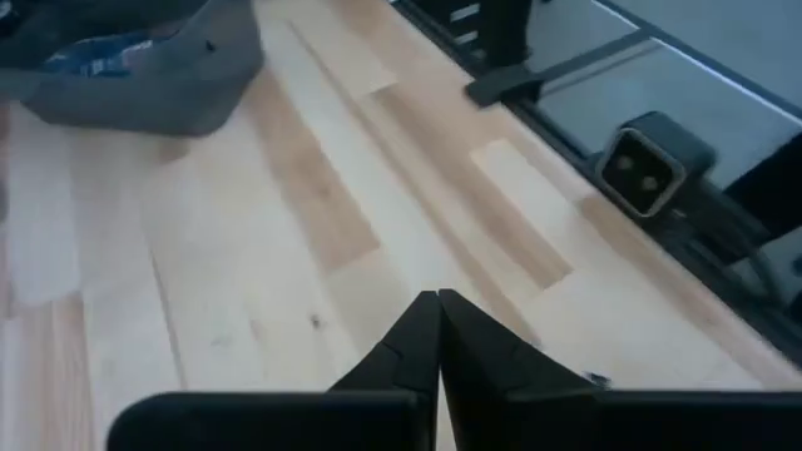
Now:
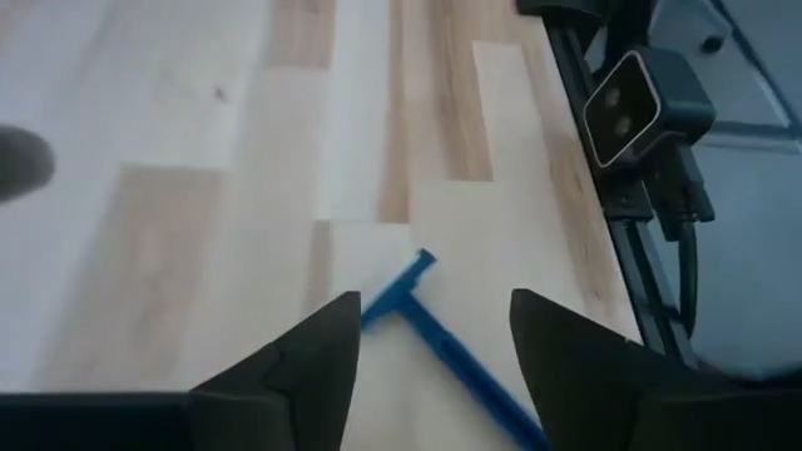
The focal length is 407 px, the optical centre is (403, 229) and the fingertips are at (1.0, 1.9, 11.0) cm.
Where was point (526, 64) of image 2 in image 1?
[520, 152]
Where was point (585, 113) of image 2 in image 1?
[602, 176]
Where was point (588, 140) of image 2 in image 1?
[616, 197]
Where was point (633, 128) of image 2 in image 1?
[659, 183]
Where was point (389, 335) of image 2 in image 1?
out of view
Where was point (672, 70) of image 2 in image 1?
[661, 125]
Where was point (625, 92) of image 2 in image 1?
[635, 156]
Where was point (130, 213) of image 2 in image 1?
out of view
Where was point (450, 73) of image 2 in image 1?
[474, 193]
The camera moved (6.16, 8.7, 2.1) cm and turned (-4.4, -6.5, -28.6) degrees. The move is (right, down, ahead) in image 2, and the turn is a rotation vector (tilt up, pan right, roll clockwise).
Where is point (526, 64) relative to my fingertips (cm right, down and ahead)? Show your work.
In image 1: (520, 152)
Lens distortion: small
Corrected for the turn = (520, 152) rotated by (4.4, 6.5, 28.6) degrees = (604, 198)
Shift in y = 198 - 64 = 134 px
Pixels from centre = 198 - 229 = -31 px
Depth = (focal length · move down - pixels from centre · move ahead) / shift = (407 · 8.7 - (-31) · 2.1) / 134 = (3540.9 - (-65.1)) / 134 = 3606 / 134 = 26.9 cm
Right of the camera = (x - centre x) · depth / focal length = (526 - 403) · 26.9 / 407 = 8.1 cm
Down from the camera = (y - centre y) · depth / focal length = (64 - 229) · 26.9 / 407 = -10.9 cm
From the fingertips = (right, down, depth) - fingertips = (8.1, -10.9, 26.9) - (1.0, 1.9, 11.0) = (7.1, -12.8, 15.9) cm
Between the fingers? no
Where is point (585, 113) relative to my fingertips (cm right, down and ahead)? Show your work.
In image 1: (602, 176)
Lens distortion: small
Corrected for the turn = (602, 176) rotated by (4.4, 6.5, 28.6) degrees = (671, 262)
Shift in y = 262 - 113 = 149 px
Pixels from centre = 262 - 229 = 33 px
Depth = (focal length · move down - pixels from centre · move ahead) / shift = (407 · 8.7 - 33 · 2.1) / 149 = (3540.9 - 69.3) / 149 = 3471.6 / 149 = 23.3 cm
Right of the camera = (x - centre x) · depth / focal length = (585 - 403) · 23.3 / 407 = 10.4 cm
Down from the camera = (y - centre y) · depth / focal length = (113 - 229) · 23.3 / 407 = -6.6 cm
From the fingertips = (right, down, depth) - fingertips = (10.4, -6.6, 23.3) - (1.0, 1.9, 11.0) = (9.4, -8.5, 12.3) cm
Between the fingers? no
